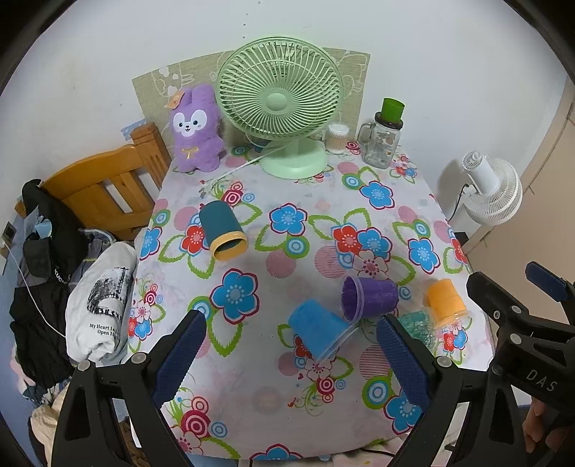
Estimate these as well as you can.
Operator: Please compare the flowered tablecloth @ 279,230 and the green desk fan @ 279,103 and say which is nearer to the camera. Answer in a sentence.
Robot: Depth-wise, of the flowered tablecloth @ 279,230 and the green desk fan @ 279,103, the nearer is the green desk fan.
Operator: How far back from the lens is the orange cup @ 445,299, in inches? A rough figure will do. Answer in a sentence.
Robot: The distance from the camera to the orange cup @ 445,299 is 12 inches.
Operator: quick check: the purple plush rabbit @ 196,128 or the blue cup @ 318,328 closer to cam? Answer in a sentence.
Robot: In this photo, of the purple plush rabbit @ 196,128 and the blue cup @ 318,328, the one closer to the camera is the blue cup.
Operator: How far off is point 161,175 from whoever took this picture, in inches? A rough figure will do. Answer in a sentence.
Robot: The estimated depth of point 161,175 from the camera is 22 inches.
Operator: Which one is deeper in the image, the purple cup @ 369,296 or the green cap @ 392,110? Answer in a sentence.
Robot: Between the purple cup @ 369,296 and the green cap @ 392,110, the one that lies farther from the camera is the green cap.
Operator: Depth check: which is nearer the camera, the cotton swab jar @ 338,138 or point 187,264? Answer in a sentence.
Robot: In the comparison between the cotton swab jar @ 338,138 and point 187,264, the closer to the camera is point 187,264.
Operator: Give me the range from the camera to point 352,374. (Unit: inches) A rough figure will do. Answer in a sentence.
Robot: Seen from the camera, point 352,374 lies at a depth of 11 inches.
